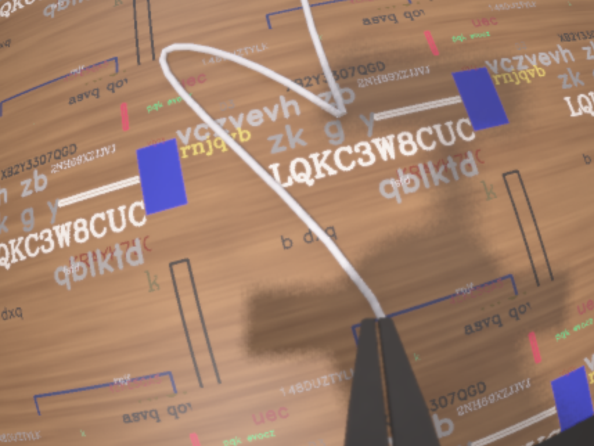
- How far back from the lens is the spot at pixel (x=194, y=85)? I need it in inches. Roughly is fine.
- Looks like 8 in.
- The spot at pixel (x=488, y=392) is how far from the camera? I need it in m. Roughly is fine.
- I'd estimate 0.17 m.
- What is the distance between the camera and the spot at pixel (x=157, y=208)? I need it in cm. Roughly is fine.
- I'd say 19 cm.
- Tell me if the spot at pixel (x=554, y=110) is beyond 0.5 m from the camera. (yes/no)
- No.
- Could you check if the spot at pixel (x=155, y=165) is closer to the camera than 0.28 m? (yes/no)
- Yes.
